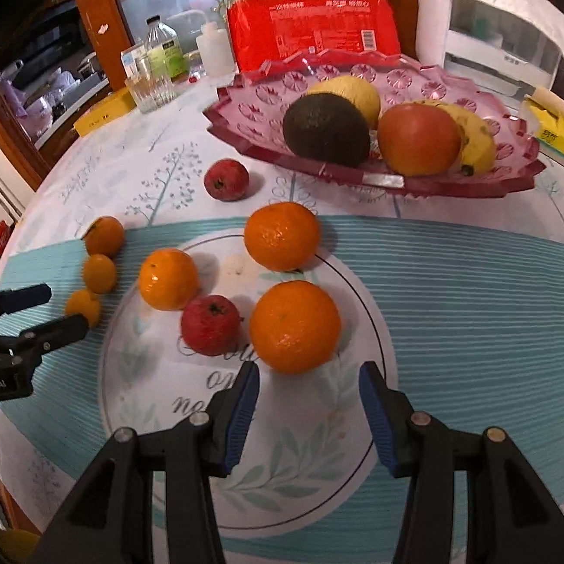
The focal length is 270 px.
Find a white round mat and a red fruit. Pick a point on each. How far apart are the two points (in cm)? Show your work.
White round mat: at (307, 456), depth ≈ 12.4 cm
Red fruit: at (210, 325), depth ≈ 12.8 cm
Difference in the image plane ≈ 8.6 cm
Depth difference = 12.8 − 12.4 = 0.4 cm
Total distance = √(difference in the image plane² + depth difference²) = √(8.6² + 0.4²) = 8.6 cm
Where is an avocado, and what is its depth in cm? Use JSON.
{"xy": [326, 129], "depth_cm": 13.7}
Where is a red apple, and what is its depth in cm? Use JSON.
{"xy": [418, 140], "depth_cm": 15.4}
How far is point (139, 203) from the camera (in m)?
0.214
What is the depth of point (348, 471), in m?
0.119
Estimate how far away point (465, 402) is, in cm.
12.8
